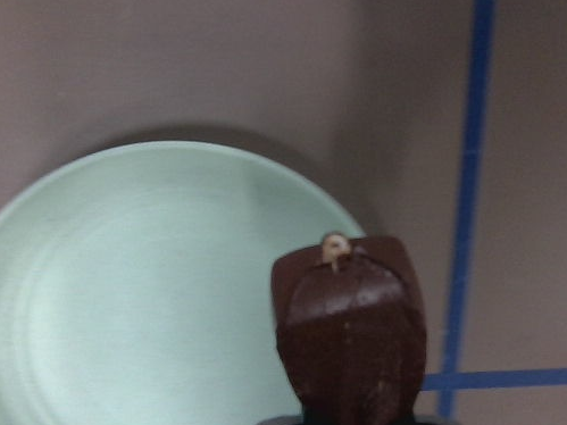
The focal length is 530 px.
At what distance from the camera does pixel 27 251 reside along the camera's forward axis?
24.1 centimetres

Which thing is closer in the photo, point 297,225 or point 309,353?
point 309,353

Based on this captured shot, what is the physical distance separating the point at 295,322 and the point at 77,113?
0.16 m

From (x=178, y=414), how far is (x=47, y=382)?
0.07 metres

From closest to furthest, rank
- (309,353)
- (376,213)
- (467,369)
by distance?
(309,353), (376,213), (467,369)

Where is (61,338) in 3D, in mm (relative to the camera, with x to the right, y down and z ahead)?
(-105, 60, 257)

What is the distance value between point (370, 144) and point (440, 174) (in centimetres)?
3.7

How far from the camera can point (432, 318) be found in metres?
0.27

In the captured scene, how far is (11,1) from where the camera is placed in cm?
22.7

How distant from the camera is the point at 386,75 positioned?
24.0cm

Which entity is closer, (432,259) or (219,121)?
(219,121)

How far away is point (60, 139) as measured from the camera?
240 mm

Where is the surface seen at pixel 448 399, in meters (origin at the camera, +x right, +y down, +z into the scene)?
(0.088, 0.100, 0.279)

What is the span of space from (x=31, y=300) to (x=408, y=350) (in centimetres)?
19.4

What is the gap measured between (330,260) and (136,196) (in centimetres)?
14.0

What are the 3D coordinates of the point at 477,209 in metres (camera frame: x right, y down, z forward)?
(0.096, -0.001, 0.256)

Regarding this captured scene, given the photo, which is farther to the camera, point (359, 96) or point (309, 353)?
point (359, 96)

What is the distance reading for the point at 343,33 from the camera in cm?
23.5

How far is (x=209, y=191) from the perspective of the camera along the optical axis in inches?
9.59

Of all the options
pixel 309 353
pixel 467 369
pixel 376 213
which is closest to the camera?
pixel 309 353

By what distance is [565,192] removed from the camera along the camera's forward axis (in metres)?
0.26

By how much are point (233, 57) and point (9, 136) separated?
10.6 centimetres

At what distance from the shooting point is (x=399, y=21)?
9.22 inches
